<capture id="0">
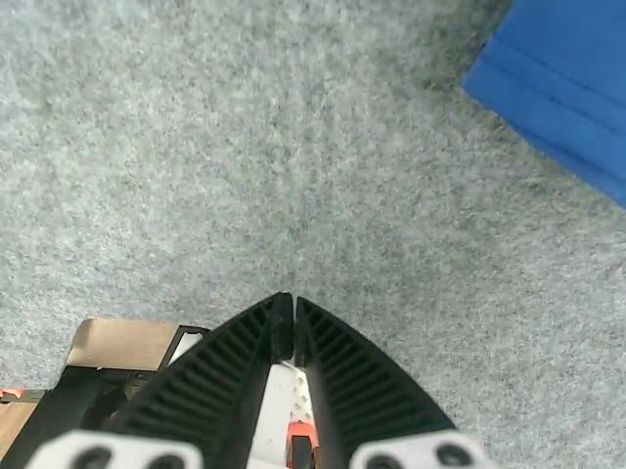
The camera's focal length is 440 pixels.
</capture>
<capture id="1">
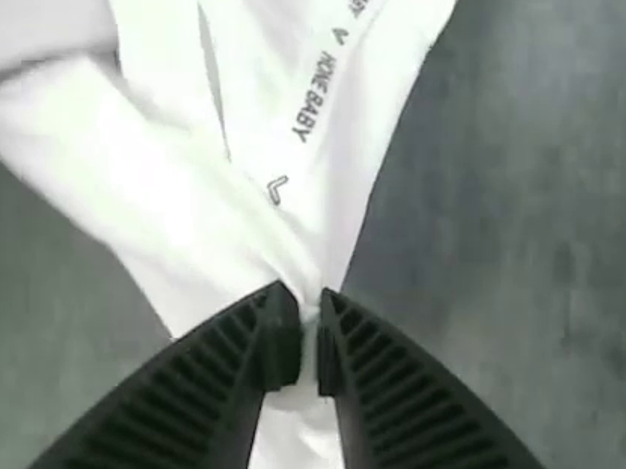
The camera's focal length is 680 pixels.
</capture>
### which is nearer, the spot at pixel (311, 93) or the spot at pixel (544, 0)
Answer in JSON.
{"result": "spot at pixel (311, 93)"}

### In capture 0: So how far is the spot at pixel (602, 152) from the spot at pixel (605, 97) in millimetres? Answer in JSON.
{"result_mm": 21}

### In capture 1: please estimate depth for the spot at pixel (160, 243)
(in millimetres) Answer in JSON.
{"result_mm": 157}

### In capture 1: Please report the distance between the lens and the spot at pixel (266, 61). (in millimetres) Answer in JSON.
{"result_mm": 158}

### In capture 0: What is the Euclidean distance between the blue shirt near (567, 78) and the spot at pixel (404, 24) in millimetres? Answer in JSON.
{"result_mm": 52}

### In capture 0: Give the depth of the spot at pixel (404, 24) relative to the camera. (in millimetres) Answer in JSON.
{"result_mm": 142}

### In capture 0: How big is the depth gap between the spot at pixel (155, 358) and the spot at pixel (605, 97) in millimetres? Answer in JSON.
{"result_mm": 152}

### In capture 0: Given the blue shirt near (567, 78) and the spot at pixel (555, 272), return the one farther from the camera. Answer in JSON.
{"result": "spot at pixel (555, 272)"}

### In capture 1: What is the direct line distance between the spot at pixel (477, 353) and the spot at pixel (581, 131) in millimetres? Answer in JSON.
{"result_mm": 91}

